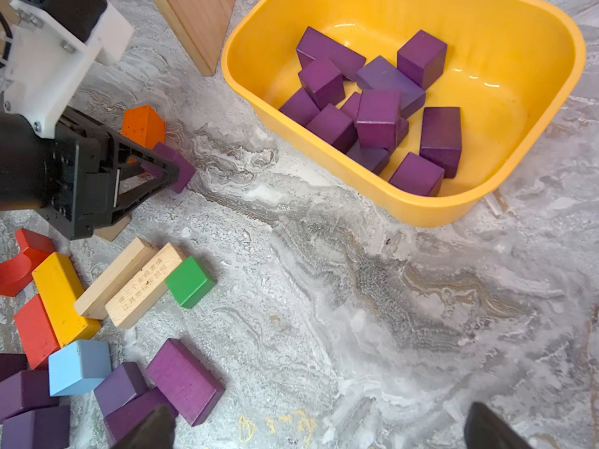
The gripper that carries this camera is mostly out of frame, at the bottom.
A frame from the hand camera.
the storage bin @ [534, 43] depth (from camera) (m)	0.223
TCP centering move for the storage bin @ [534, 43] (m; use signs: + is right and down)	(0.154, -0.107)
